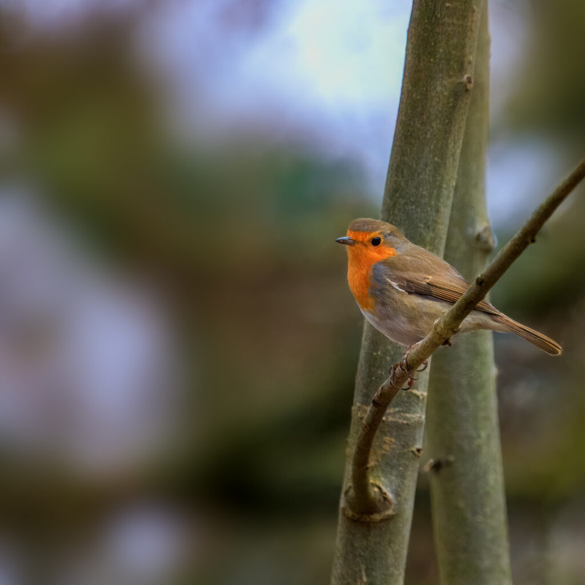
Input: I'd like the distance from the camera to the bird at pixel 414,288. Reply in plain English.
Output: 479 mm.
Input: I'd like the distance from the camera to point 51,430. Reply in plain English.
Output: 553 mm.
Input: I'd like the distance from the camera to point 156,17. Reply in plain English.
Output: 637 mm.
